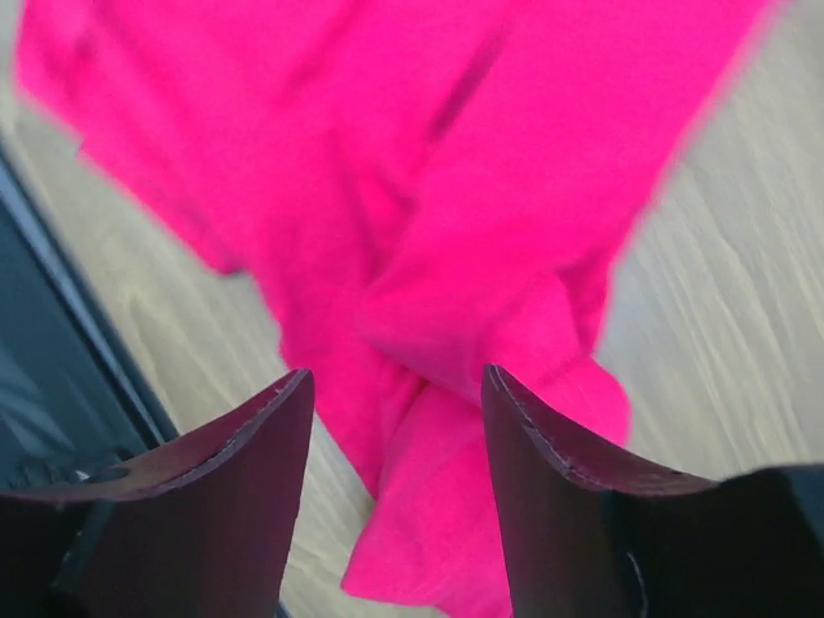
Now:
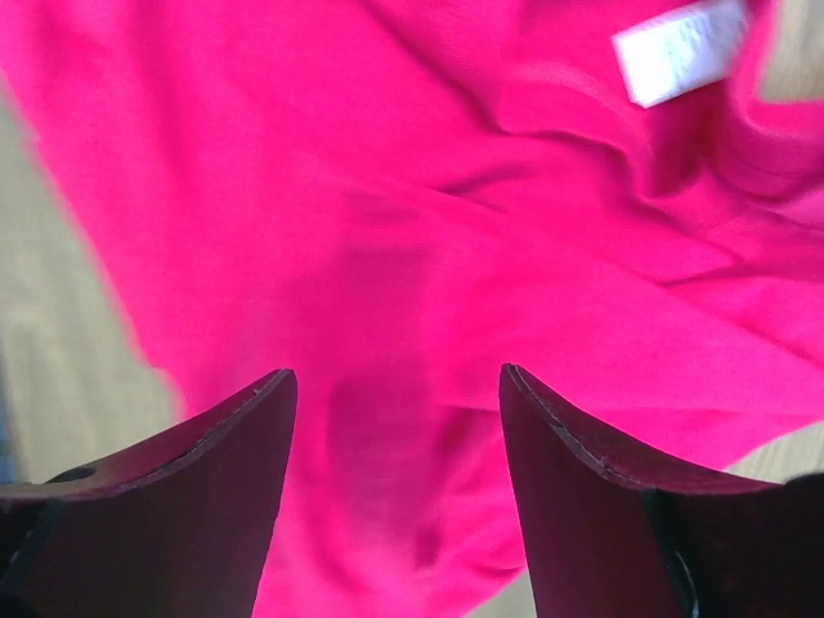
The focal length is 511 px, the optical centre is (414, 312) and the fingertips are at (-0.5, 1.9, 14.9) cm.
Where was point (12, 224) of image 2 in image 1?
[90, 224]
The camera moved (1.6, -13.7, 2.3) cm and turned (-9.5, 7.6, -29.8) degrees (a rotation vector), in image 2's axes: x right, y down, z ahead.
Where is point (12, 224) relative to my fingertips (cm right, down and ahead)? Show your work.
Same point in image 1: (90, 224)
Lens distortion: small
Corrected for the turn = (90, 224) rotated by (9.5, -7.6, 29.8) degrees = (88, -75)
Shift in y = -75 - 224 = -299 px
Pixels from centre = -75 - 312 = -387 px
Depth = (focal length * move down - pixels from centre * move ahead) / shift = (511 * (-13.7) - (-387) * 2.3) / (-299) = (-7000.7 - (-890.1)) / (-299) = -6110.6 / (-299) = 20.4 cm
Right of the camera ≈ -16.3 cm
Down from the camera ≈ -3.6 cm
Offset = (right, down, depth) - fingertips = (-16.3, -3.6, 20.4) - (-0.5, 1.9, 14.9) = (-15.8, -5.5, 5.5) cm
Is that point where the fingertips would close? no
